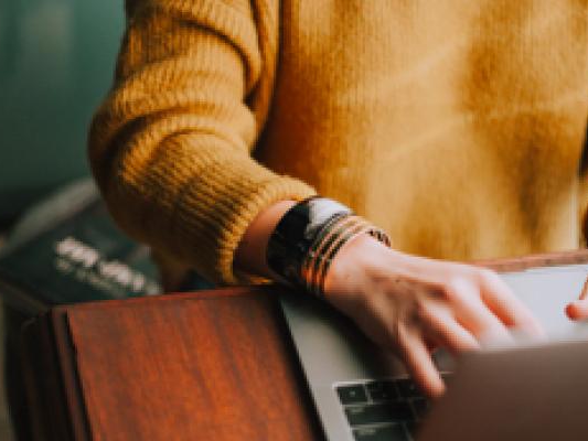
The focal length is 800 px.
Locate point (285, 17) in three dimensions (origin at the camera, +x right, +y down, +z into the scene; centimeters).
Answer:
(-1, -18, 72)

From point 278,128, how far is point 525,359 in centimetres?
55

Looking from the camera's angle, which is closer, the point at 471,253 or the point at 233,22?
the point at 233,22

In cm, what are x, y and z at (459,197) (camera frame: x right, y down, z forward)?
(18, -2, 85)

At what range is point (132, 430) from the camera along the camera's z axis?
44 cm

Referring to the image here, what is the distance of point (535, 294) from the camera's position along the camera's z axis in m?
0.55

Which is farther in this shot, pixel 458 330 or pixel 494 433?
pixel 458 330

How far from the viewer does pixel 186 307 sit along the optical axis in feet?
1.69

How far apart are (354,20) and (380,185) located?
0.17 metres

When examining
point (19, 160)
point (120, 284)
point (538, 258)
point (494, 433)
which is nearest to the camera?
point (494, 433)

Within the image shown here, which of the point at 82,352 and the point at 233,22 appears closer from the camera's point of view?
the point at 82,352

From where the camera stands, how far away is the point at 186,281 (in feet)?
2.93

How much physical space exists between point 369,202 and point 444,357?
1.10ft

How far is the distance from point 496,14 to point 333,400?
0.48 meters

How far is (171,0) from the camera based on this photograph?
0.67 m

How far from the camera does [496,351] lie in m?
0.29

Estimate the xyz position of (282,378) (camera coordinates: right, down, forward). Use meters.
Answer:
(-0.01, 0.09, 0.48)

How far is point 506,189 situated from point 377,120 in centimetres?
18

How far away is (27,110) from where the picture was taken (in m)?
1.69

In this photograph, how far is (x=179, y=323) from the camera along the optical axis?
50cm

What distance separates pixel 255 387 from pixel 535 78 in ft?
1.63

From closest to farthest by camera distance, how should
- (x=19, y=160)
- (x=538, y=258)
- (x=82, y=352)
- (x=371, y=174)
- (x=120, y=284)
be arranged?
(x=82, y=352) < (x=538, y=258) < (x=371, y=174) < (x=120, y=284) < (x=19, y=160)

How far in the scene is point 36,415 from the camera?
1.53ft
